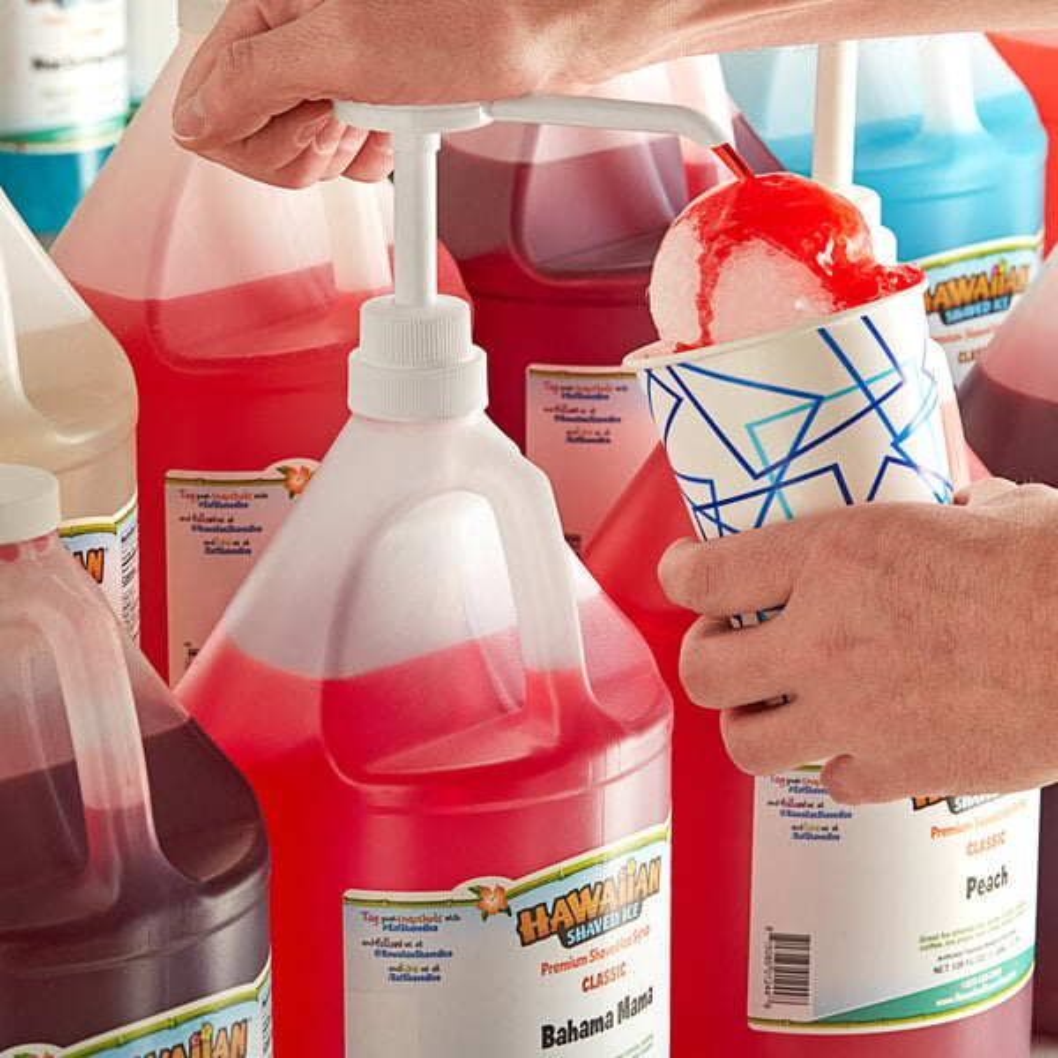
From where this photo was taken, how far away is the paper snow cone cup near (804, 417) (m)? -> It's 0.953 m away.
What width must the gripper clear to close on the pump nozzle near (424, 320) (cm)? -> Just about 11.3 cm.
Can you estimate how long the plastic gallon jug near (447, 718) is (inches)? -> I'd guess 11.5 in.
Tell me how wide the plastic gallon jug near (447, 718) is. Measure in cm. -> 13.8 cm or so.
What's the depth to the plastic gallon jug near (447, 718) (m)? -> The plastic gallon jug near (447, 718) sits about 1.028 m away.
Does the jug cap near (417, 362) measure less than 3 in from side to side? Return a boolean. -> True
